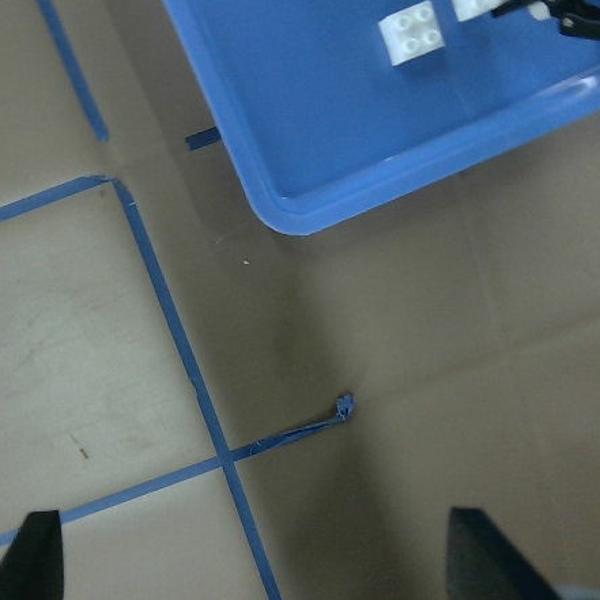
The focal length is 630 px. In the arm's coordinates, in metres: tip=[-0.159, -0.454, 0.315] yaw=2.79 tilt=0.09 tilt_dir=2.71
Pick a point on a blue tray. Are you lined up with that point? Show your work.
Blue tray: at (334, 131)
Going straight down, the gripper lands at: (189, 314)
Gap right in the picture ≈ 0.109 m
Gap up in the picture ≈ 0.135 m
Picture right, in the arm's axes = (cos(yaw), sin(yaw)) = (cos(2.79), sin(2.79)) = (-0.939, 0.344)
Picture up, in the arm's axes = (-sin(yaw), cos(yaw)) = (-0.344, -0.939)
Move = gap right · picture right + gap up · picture up = 0.109 · (-0.939, 0.344) + 0.135 · (-0.344, -0.939) = (-0.149, -0.089) m
Goal = tip + move = (-0.159, -0.454) + (-0.149, -0.089) = (-0.308, -0.543) m
Length of the move = √((-0.149)² + (-0.089)²) = 0.174 m
Lined up (within 0.02 m)? 0.174 ≥ 0.02, so no
